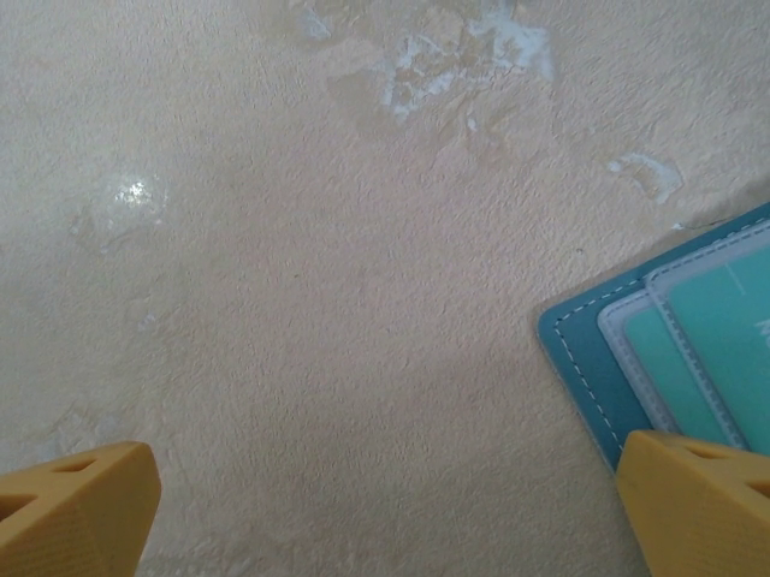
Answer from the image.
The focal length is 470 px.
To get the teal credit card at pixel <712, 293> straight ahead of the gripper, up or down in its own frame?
up
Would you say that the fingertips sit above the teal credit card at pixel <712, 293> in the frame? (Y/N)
N
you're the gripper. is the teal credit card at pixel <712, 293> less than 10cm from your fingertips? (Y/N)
Y
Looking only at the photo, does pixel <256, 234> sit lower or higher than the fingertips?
higher
